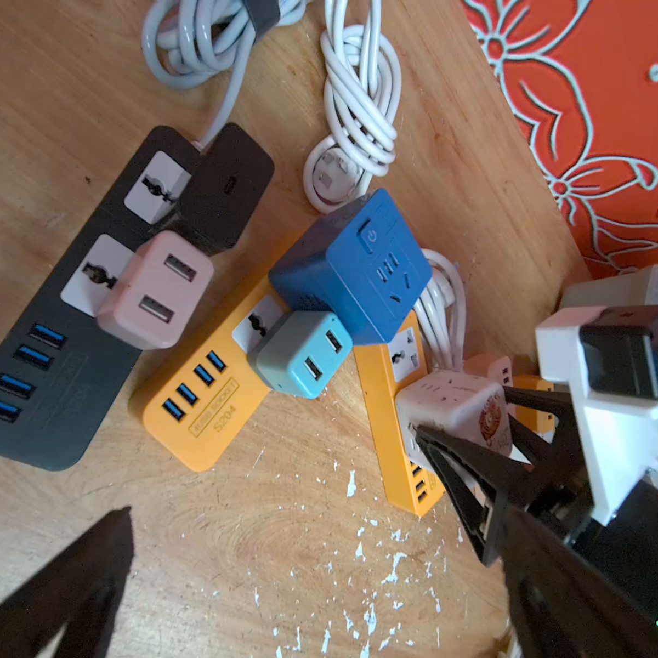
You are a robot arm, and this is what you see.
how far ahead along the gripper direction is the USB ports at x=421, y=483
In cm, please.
14 cm.
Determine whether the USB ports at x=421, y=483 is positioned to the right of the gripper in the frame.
Yes.
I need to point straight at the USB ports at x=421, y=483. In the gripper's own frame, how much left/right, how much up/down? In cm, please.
9 cm right; 15 cm down.
